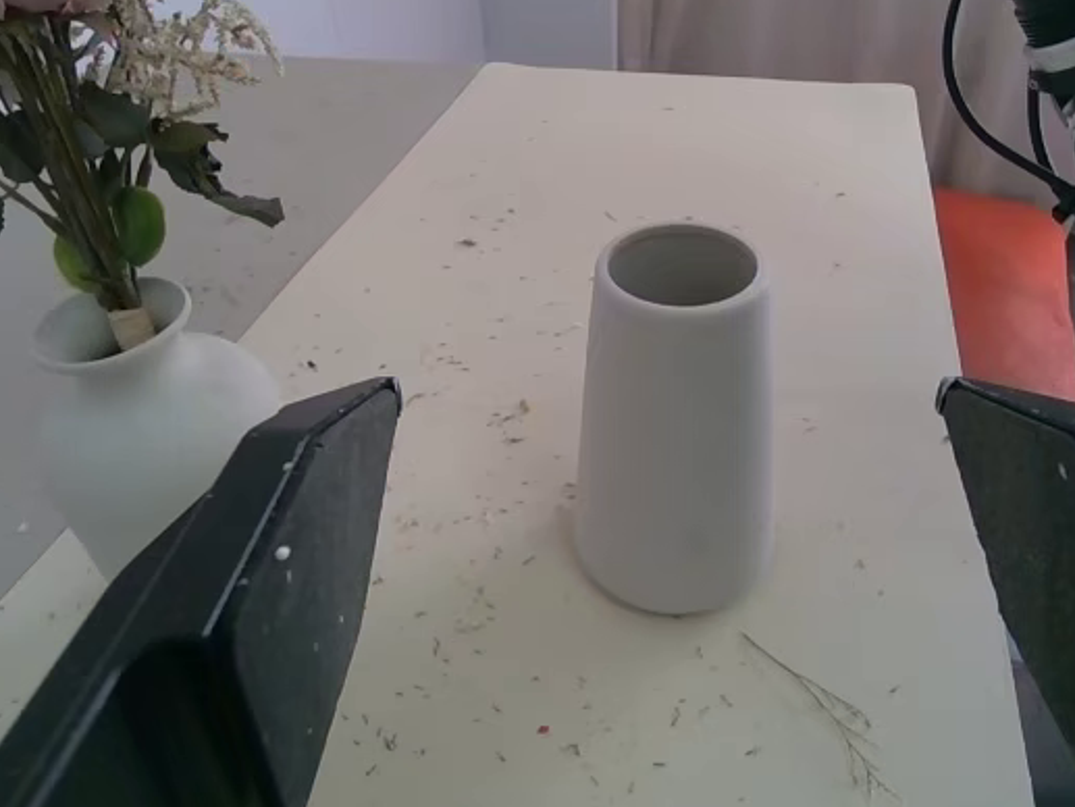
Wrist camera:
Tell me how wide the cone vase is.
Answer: about 6 centimeters
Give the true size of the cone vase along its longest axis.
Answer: about 14 centimeters
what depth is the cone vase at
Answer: about 26 centimeters
